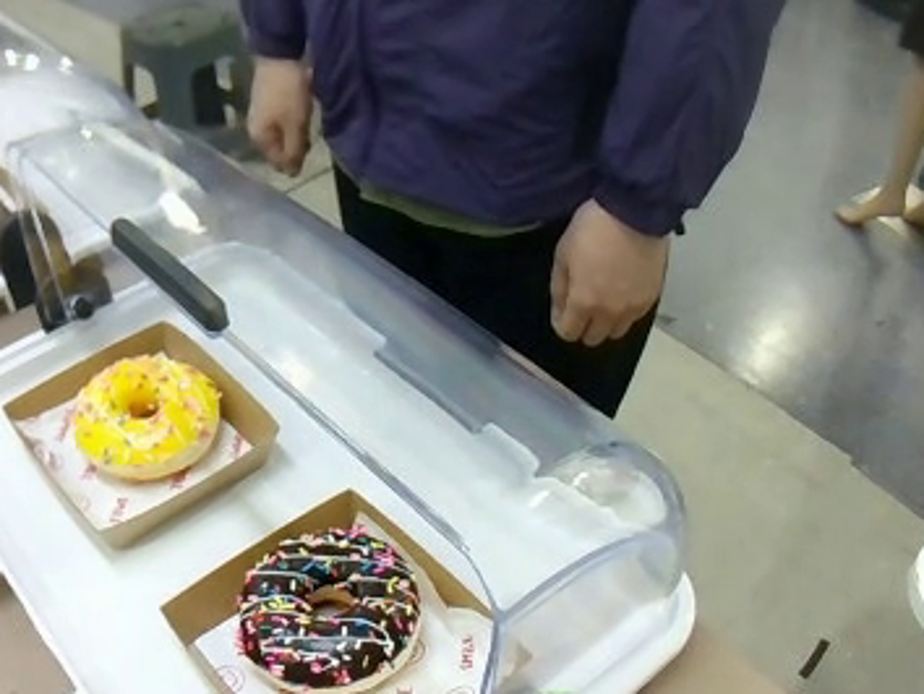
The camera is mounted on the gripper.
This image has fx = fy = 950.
**From where this photo was taken, how far away is the yellow donut?**
approx. 60.2 centimeters

**Ignore everything else; how wide is the yellow donut?**
approx. 9.0 centimeters

